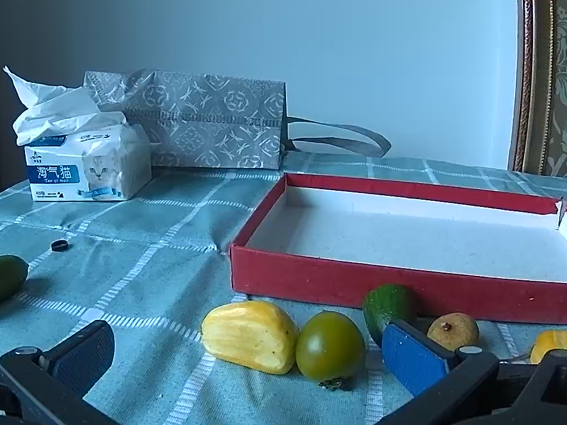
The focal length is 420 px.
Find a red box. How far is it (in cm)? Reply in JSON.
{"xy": [326, 238], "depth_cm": 35.7}
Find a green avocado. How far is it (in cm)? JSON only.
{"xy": [391, 301], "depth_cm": 22.3}
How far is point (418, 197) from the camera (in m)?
0.403
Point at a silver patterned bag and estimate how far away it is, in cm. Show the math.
Location: (199, 120)
Edges: (235, 167), (238, 77)
Apparent span = √((238 - 235)² + (167 - 77)²) = 90 px
True span ≈ 11.8 cm
Distance from the camera = focal length · true span / apparent span = 420 · 11.8 / 90 = 55.1 cm
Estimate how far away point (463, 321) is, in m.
0.202
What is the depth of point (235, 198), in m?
0.452
